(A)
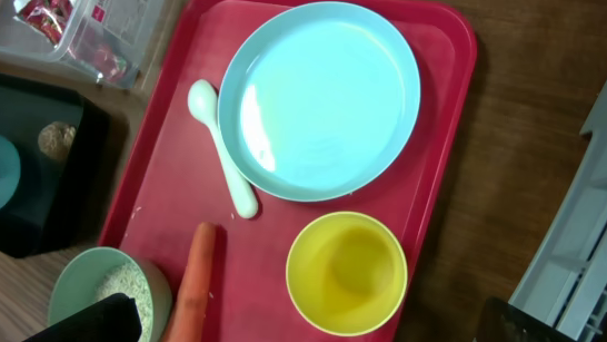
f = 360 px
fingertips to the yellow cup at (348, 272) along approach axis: 16 cm
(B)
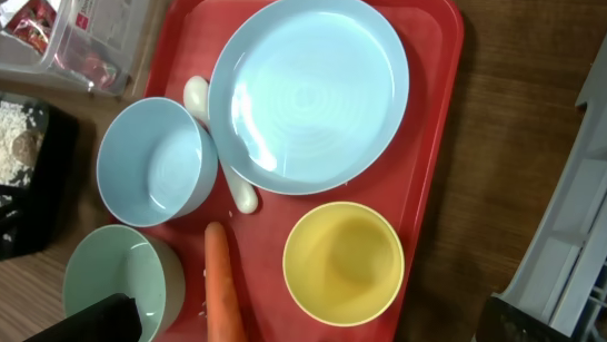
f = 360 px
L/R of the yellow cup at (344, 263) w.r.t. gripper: right
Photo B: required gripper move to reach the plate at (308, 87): right by 0 cm, up by 1 cm, forward by 27 cm
